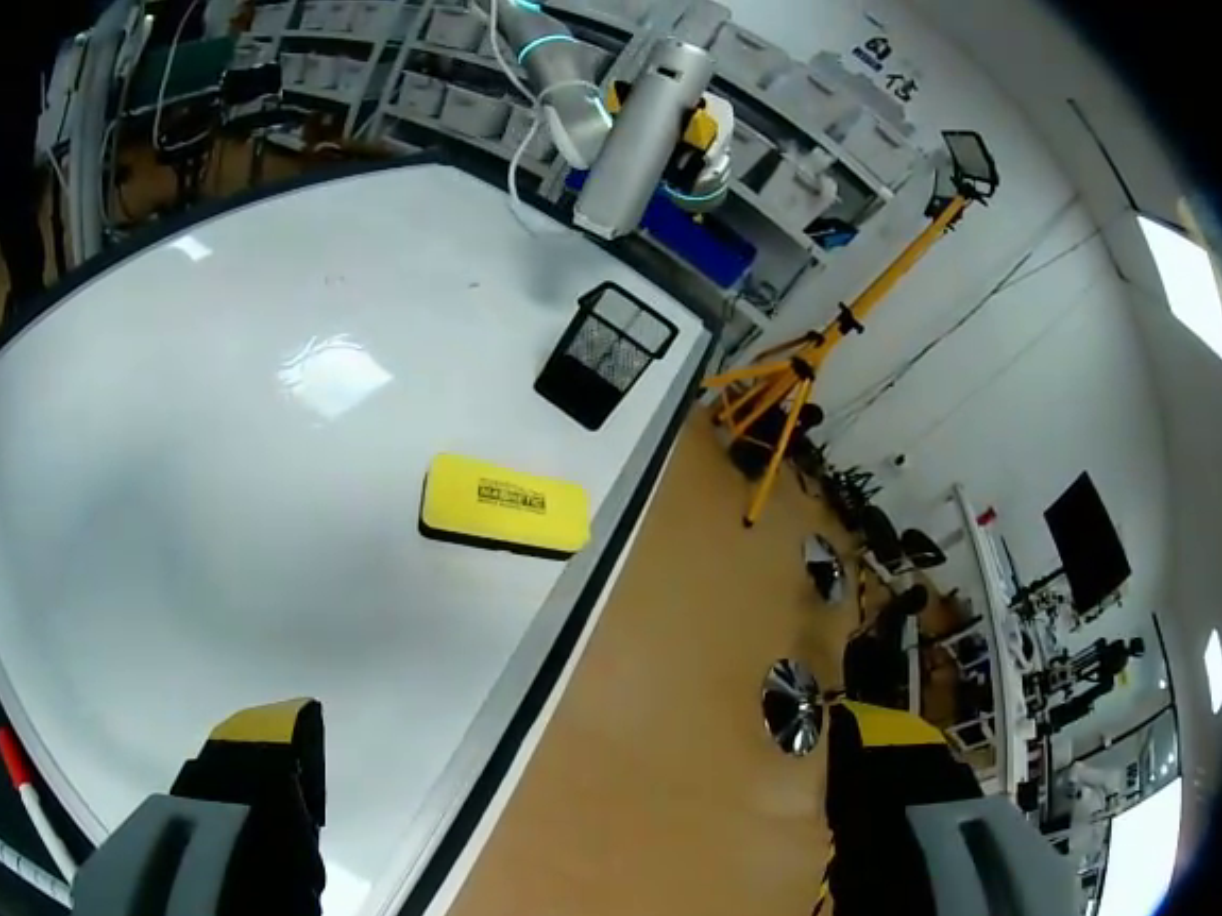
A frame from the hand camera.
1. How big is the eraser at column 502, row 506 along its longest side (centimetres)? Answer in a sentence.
Along its longest axis, the eraser at column 502, row 506 measures 10.9cm.
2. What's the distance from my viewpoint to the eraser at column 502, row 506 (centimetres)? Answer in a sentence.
From the viewpoint of this photo, the eraser at column 502, row 506 is 27.6cm away.
